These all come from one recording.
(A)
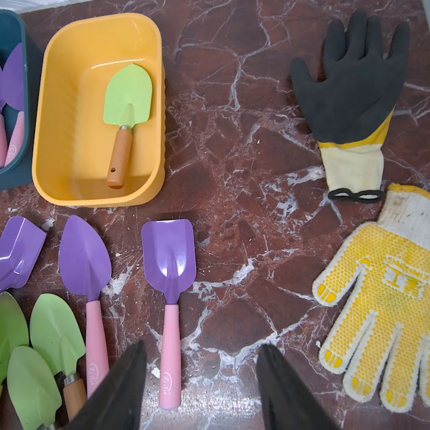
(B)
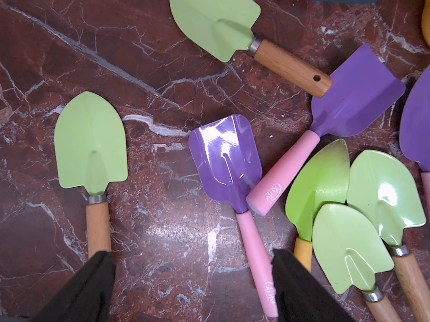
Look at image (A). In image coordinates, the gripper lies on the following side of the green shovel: right.
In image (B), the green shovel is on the left.
